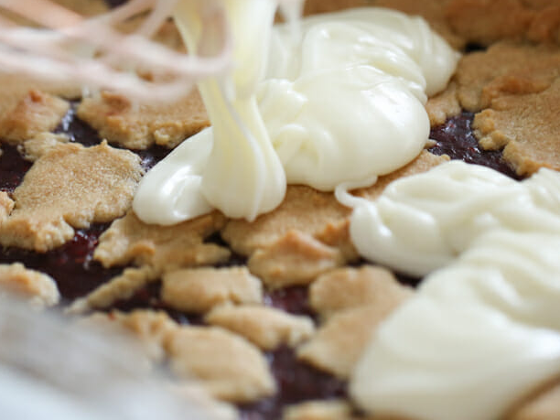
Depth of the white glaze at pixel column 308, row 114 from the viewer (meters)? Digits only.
0.330

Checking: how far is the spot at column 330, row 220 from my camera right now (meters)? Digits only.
0.318

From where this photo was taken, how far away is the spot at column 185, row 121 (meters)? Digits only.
0.350

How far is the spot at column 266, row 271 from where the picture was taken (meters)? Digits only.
0.307

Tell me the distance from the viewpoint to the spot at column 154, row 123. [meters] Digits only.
0.351

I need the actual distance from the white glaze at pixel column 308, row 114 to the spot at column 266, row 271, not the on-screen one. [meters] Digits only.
0.041

